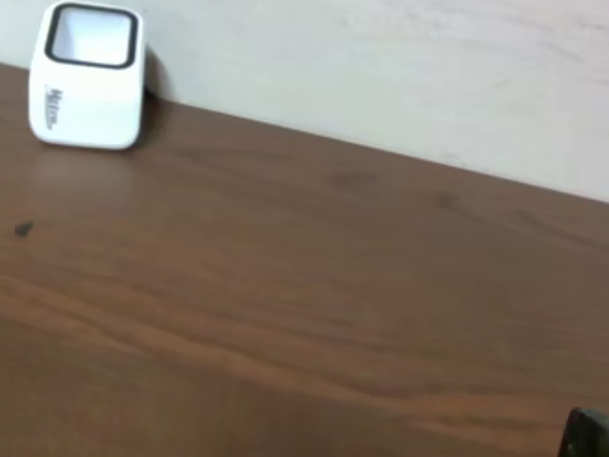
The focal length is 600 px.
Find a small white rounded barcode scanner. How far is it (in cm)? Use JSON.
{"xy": [89, 49], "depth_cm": 49.3}
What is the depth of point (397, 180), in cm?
53.4
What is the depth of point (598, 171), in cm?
55.3
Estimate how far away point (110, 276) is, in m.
0.365
